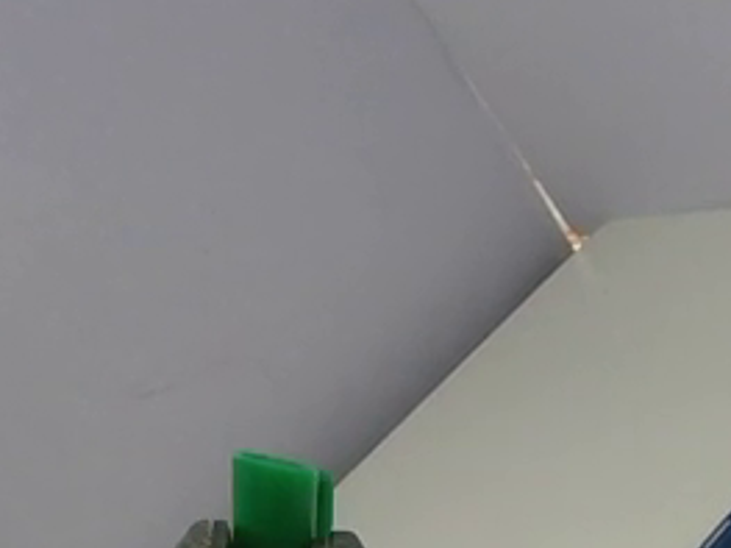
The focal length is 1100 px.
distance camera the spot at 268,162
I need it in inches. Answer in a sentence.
Looking through the camera, the spot at 268,162 is about 34.3 in away.
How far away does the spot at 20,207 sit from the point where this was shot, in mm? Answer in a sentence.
The spot at 20,207 is at a depth of 778 mm.
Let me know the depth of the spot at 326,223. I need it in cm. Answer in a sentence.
The spot at 326,223 has a depth from the camera of 89.4 cm.
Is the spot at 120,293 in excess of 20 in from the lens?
Yes.
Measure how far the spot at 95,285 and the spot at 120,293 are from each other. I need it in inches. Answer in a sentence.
Taking depth into account, the spot at 95,285 and the spot at 120,293 are 0.8 in apart.
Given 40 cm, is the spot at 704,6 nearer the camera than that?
No.
